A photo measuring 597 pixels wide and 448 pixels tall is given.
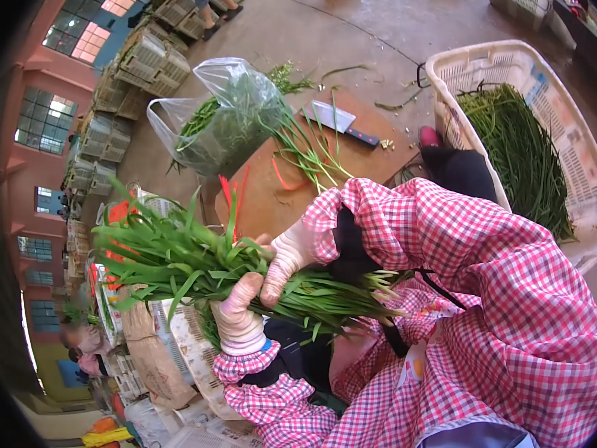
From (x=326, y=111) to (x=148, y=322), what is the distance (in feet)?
4.210

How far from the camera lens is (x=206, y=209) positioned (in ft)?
4.418

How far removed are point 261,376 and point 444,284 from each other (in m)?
0.266

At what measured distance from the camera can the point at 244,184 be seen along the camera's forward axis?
2.519 feet

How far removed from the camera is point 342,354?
1.369 ft

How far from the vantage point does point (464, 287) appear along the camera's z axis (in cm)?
20.4

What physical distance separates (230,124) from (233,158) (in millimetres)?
158

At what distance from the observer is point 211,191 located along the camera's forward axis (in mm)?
1389

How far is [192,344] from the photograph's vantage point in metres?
0.858

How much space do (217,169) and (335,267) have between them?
84.3 centimetres

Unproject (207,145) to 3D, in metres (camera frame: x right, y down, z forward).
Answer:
(-0.387, -0.326, 0.877)

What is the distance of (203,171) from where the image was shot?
1.011 m

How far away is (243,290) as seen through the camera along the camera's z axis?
23.5cm

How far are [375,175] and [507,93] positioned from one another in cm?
63.2

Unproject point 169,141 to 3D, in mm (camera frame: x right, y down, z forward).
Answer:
(-629, -389, 933)

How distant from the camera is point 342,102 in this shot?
64.2cm

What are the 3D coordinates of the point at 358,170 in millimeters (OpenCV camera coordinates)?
(155, -140, 576)

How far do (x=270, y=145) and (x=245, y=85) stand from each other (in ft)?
0.944
